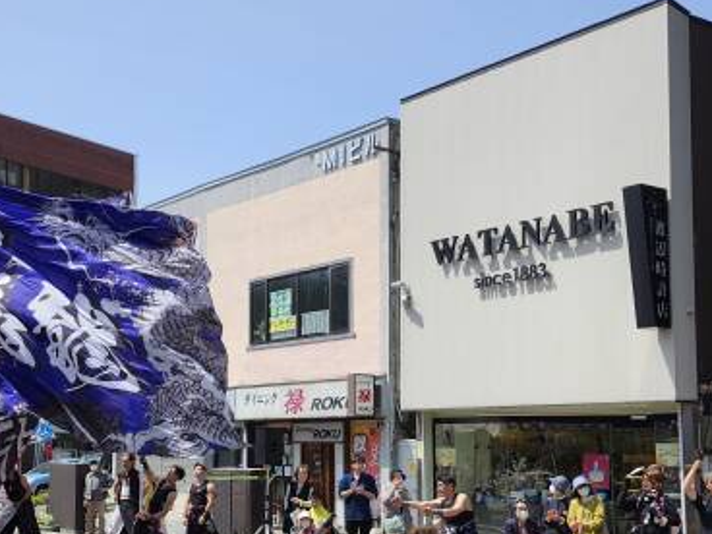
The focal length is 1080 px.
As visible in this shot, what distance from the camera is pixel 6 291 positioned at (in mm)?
15472

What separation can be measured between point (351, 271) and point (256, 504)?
6672 millimetres

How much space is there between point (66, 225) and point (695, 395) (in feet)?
34.4

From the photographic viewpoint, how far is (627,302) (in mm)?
18606

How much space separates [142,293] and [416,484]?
26.9ft

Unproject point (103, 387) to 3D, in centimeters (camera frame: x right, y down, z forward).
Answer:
(-367, 175, 1531)

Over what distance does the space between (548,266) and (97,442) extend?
9.08 meters

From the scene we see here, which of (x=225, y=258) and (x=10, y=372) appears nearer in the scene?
(x=10, y=372)

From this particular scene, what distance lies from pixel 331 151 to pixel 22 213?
34.5 feet

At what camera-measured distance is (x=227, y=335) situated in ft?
92.6

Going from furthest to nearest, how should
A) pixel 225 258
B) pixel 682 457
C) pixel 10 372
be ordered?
pixel 225 258
pixel 682 457
pixel 10 372

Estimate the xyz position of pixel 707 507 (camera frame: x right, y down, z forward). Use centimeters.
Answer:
(392, 271, 1222)

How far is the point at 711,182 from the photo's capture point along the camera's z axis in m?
19.1

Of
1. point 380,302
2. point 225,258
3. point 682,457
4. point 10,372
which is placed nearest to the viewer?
point 10,372

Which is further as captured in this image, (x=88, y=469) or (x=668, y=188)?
(x=88, y=469)

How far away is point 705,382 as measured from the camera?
1802cm

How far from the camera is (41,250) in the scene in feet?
53.7

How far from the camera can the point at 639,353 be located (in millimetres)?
18322

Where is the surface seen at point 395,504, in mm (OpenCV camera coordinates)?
(602, 3609, 16234)

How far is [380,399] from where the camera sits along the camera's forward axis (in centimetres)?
2319

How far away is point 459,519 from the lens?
13.9 m

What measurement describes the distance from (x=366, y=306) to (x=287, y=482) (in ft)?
16.5
